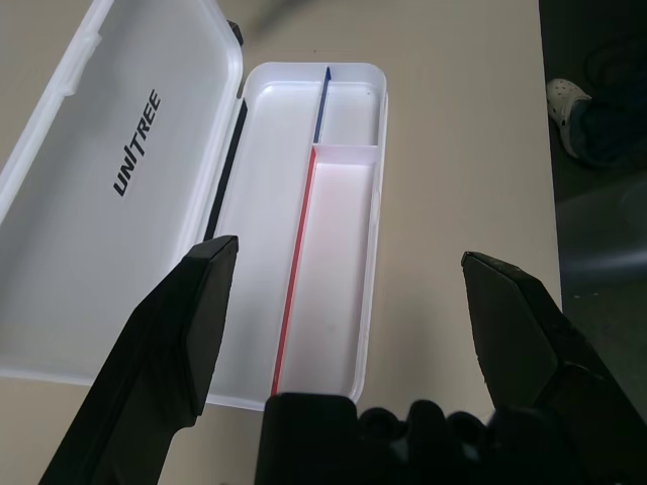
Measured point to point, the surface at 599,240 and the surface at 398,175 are 253 mm apart.
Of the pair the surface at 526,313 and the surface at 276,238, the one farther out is the surface at 276,238.
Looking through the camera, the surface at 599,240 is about 358 mm away.
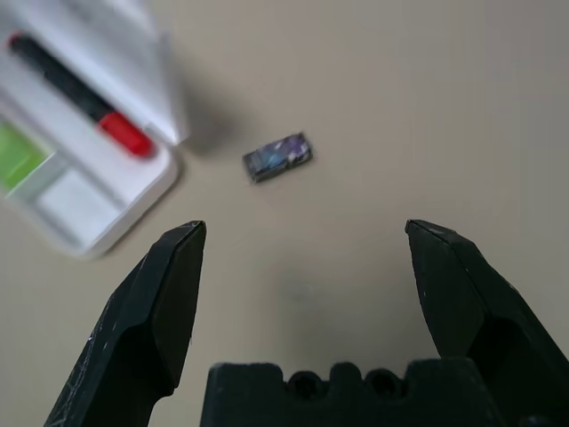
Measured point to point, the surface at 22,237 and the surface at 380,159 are 232 mm apart.
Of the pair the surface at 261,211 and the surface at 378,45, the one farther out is the surface at 378,45.
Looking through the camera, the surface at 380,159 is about 232 mm away.
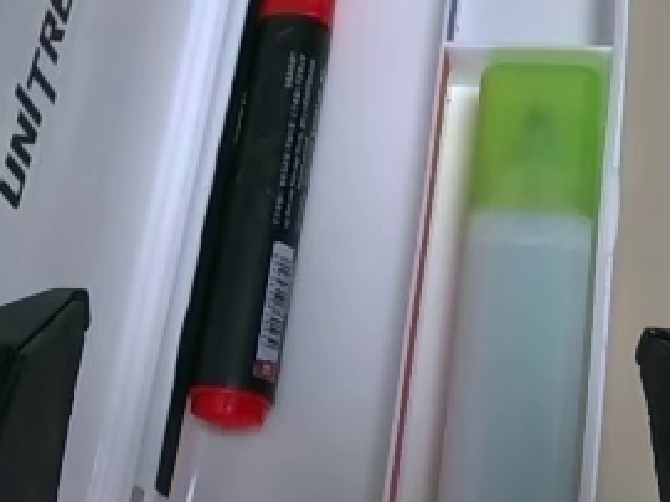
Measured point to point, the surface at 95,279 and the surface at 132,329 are 15 mm apart.
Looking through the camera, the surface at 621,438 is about 197 mm away.
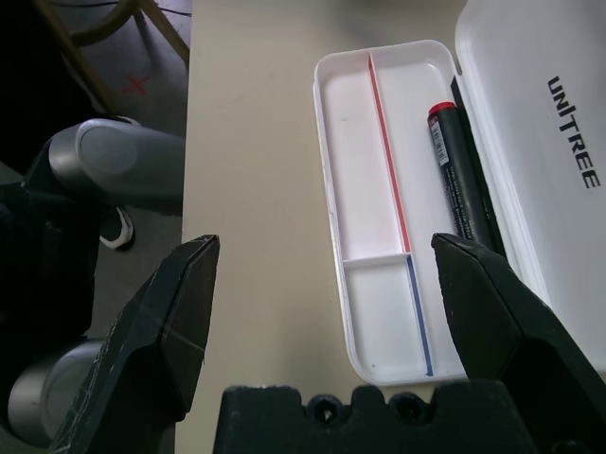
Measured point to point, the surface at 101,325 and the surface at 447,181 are 1045 mm apart.
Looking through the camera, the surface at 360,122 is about 233 mm away.
